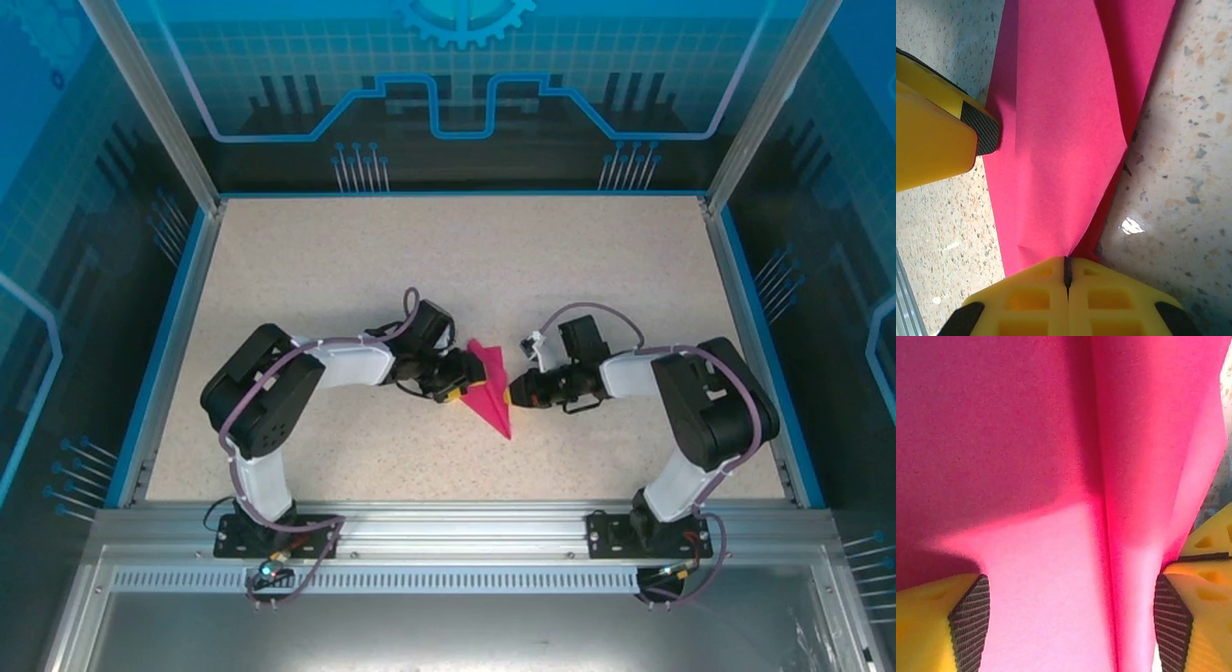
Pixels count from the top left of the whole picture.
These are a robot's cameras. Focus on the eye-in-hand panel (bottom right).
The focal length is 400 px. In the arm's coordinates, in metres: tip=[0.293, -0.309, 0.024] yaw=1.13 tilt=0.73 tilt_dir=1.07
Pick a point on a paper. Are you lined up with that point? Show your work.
Paper: pixel (1002, 403)
Spot straight below the gripper: (1038, 563)
Error right in the picture ≈ -0.006 m
Error up in the picture ≈ 0.045 m
Picture right, in the arm's axes = (cos(yaw), sin(yaw)) = (cos(1.13), sin(1.13)) = (0.427, 0.904)
Picture up, in the arm's axes = (-sin(yaw), cos(yaw)) = (-0.904, 0.427)
Move = error right × picture right + error up × picture up = -0.006 × (0.427, 0.904) + 0.045 × (-0.904, 0.427) = (-0.043, 0.014) m
Target = tip + move = (0.293, -0.309) + (-0.043, 0.014) = (0.250, -0.295) m
Length of the move = √((-0.043)² + 0.014²) = 0.045 m
Lined up (within 0.02 m)? 0.045 ≥ 0.02, so no
